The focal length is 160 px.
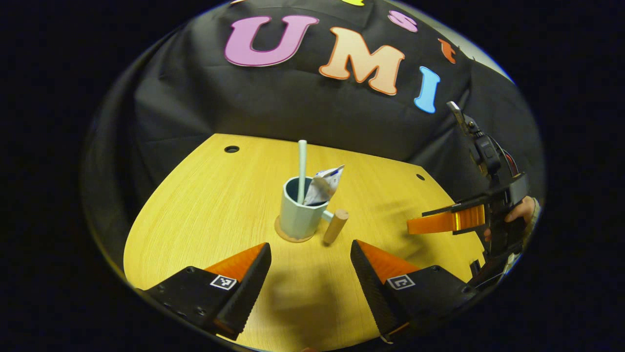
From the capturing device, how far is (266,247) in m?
0.130

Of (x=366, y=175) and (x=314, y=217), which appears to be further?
(x=366, y=175)

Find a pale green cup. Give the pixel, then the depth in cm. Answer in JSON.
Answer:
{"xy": [297, 219], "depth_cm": 22.2}

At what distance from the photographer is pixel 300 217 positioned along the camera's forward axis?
218 millimetres

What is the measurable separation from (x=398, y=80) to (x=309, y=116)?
41.7cm

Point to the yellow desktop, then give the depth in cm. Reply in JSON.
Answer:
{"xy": [204, 205], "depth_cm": 26.6}

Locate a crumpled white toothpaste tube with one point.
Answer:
[325, 181]

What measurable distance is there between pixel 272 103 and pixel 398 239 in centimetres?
60.6

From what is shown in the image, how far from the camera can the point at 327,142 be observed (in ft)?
2.017

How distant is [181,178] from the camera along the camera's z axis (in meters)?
0.297

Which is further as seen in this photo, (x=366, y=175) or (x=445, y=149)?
(x=445, y=149)

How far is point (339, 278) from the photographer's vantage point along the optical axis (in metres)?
0.212

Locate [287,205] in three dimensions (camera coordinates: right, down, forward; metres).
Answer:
(-0.035, 0.040, 0.214)

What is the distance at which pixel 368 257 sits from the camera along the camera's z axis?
109mm

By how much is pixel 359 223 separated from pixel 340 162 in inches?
11.26

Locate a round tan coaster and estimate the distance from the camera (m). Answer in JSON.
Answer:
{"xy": [286, 237], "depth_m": 0.260}

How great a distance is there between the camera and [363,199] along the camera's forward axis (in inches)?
15.89

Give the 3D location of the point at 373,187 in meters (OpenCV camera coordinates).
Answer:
(0.188, 0.027, 0.459)

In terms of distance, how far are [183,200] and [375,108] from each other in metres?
0.706

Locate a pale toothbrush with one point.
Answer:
[301, 163]

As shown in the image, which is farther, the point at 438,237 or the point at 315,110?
the point at 315,110

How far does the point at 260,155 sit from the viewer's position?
18.60 inches
